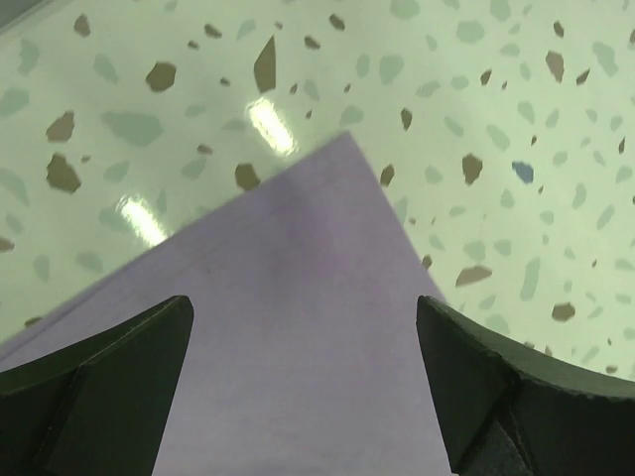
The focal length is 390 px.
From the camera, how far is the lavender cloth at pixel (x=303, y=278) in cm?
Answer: 25.3 cm
